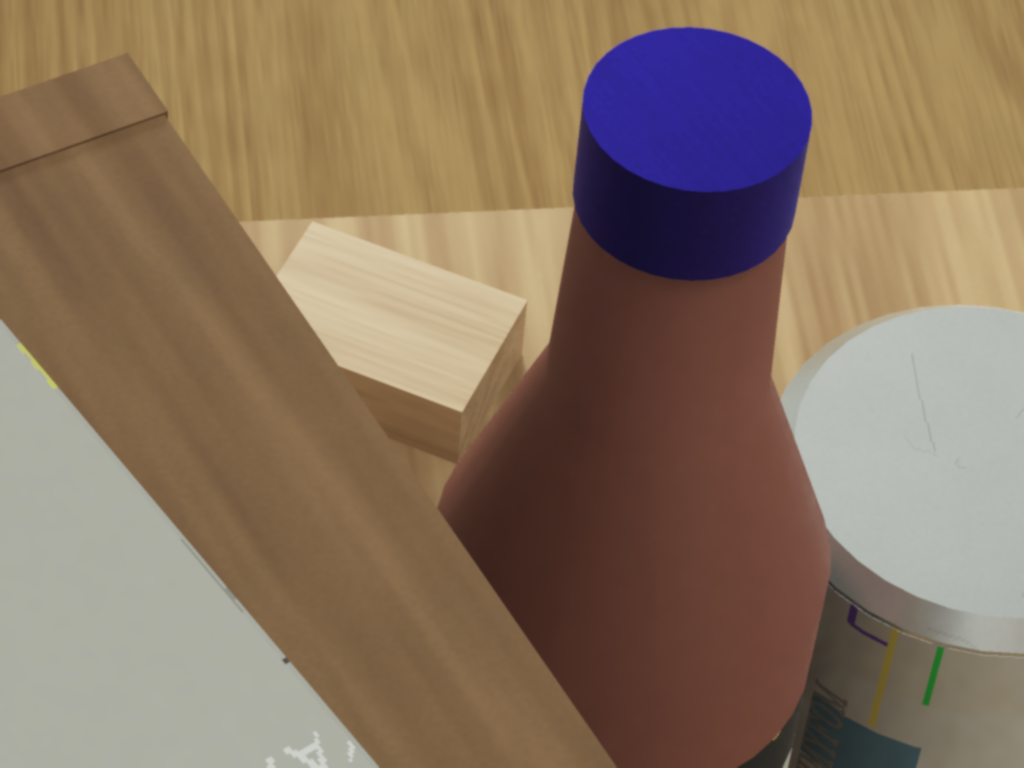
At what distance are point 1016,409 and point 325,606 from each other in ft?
0.68

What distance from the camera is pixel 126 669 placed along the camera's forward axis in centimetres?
36.3

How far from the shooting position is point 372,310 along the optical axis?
711 millimetres

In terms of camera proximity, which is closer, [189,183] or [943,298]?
[189,183]

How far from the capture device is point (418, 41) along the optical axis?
170.6 cm

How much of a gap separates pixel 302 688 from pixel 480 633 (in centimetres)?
4.5

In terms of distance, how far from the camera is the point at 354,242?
2.371 ft

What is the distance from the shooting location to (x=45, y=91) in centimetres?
45.4

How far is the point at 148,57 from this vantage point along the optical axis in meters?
1.69

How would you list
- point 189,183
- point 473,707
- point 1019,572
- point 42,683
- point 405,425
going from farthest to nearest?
point 405,425
point 1019,572
point 189,183
point 473,707
point 42,683

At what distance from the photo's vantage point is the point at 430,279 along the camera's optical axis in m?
0.72

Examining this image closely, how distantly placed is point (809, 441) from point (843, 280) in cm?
17.7

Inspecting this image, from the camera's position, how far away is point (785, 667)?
514mm

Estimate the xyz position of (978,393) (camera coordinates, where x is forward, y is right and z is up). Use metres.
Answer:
(0.584, 0.078, -0.002)

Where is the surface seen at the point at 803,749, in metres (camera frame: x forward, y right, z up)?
(0.595, 0.050, -0.062)

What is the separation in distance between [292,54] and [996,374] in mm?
1135

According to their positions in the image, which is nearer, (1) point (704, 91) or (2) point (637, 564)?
(1) point (704, 91)

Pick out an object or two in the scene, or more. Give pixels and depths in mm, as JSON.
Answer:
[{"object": "block", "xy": [408, 336], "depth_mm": 707}]
